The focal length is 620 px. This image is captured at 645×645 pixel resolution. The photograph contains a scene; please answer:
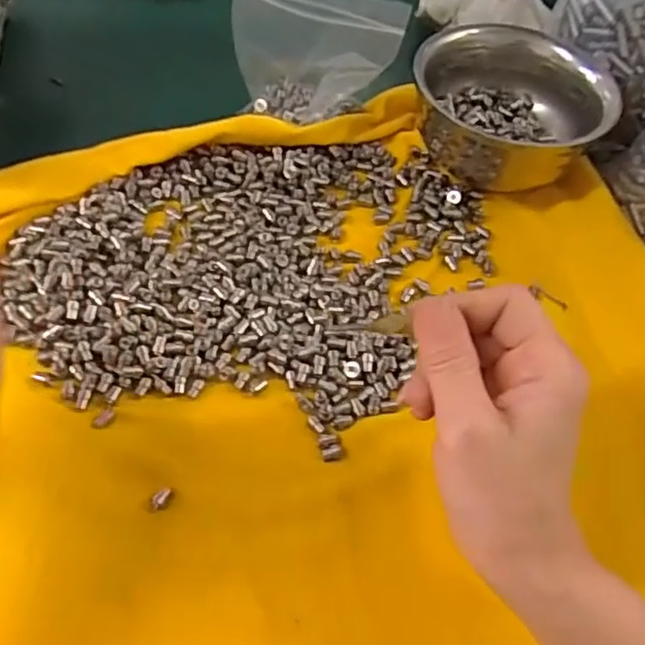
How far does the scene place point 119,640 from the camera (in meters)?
0.254

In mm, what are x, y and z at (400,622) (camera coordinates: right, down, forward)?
(34, 132, 271)

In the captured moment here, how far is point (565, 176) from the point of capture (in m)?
0.403

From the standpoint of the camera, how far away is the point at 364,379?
1.079 feet

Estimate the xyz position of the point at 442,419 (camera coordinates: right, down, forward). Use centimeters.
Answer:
(4.3, 3.5, 22.1)

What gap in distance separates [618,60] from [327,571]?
1.170ft

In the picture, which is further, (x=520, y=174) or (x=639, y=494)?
(x=520, y=174)

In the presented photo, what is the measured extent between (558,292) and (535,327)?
0.165 meters

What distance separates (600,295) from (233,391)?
217 millimetres

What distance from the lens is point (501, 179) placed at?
39.6 cm

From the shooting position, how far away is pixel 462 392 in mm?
220

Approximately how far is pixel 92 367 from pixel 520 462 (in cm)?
21.5

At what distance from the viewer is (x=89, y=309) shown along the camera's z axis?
33.2cm

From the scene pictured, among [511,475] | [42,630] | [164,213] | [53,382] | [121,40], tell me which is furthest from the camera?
[121,40]

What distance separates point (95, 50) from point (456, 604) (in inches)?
19.59

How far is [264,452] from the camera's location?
30.4 cm

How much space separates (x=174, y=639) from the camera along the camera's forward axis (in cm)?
25.5

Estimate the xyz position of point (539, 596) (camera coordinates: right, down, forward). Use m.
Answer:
(0.074, 0.093, 0.210)

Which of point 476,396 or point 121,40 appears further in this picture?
point 121,40

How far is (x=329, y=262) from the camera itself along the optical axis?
1.218ft

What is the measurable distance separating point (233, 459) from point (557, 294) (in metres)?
0.216

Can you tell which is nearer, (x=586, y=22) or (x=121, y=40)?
(x=586, y=22)

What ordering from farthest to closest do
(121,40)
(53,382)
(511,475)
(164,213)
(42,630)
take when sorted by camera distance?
1. (121,40)
2. (164,213)
3. (53,382)
4. (42,630)
5. (511,475)
